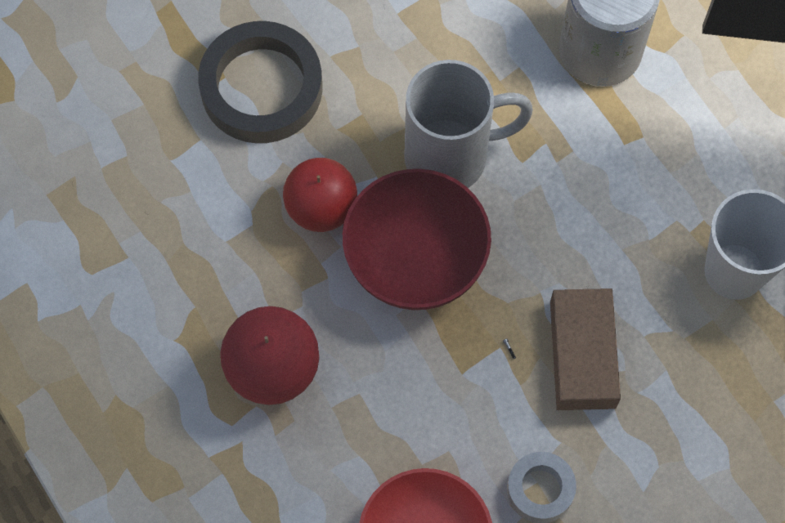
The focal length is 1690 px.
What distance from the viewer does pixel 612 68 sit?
1.451m

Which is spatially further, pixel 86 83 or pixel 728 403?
pixel 86 83

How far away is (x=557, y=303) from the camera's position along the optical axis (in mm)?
1384

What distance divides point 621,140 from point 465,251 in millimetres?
176

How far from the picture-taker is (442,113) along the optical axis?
57.46 inches

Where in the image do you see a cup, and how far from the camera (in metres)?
[746, 243], 1.426 metres

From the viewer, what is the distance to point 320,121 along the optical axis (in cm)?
147.5

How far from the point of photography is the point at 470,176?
1.431 m

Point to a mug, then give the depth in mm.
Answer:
(455, 112), 1454 mm

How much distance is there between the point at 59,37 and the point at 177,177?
175 mm

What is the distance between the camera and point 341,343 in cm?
140.5

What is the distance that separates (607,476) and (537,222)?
0.226 m

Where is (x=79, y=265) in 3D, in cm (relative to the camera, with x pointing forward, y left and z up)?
(142.8, 26.4, -0.3)

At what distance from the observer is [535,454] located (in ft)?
4.440

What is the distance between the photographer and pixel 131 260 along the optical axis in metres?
1.430

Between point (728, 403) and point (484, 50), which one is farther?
point (484, 50)

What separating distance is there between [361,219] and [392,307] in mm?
78

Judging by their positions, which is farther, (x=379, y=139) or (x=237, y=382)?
(x=379, y=139)

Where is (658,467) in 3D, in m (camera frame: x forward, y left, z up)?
(1.370, -0.215, -0.166)
